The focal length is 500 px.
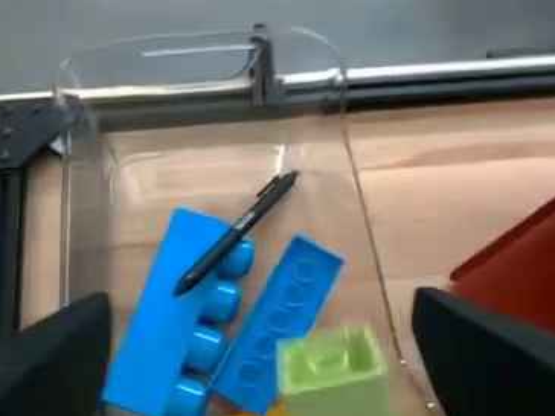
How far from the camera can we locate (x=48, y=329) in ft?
0.254

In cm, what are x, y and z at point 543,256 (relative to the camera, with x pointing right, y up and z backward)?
(12.7, -2.4, -25.2)

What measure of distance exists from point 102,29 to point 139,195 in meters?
1.277

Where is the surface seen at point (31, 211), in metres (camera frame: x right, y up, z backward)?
(-0.181, -0.002, -0.345)

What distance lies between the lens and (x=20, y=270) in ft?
1.062

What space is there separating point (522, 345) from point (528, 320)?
211 mm

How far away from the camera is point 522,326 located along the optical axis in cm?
8.7

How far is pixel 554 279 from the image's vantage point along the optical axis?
9.69 inches

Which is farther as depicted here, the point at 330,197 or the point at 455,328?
the point at 330,197

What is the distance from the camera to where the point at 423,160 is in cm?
40.3

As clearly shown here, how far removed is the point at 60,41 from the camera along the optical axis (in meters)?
1.406

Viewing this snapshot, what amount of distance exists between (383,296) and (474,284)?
0.061 m

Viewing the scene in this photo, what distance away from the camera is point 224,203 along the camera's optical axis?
36.6cm

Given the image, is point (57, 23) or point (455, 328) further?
point (57, 23)

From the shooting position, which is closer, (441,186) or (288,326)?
(288,326)

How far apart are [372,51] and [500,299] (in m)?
1.336

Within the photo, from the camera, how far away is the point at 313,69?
0.412m

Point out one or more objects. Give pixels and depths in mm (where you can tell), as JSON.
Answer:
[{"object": "thin dark pen", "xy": [241, 230], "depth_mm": 324}, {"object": "green block", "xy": [337, 378]}, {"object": "clear container", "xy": [186, 61]}]
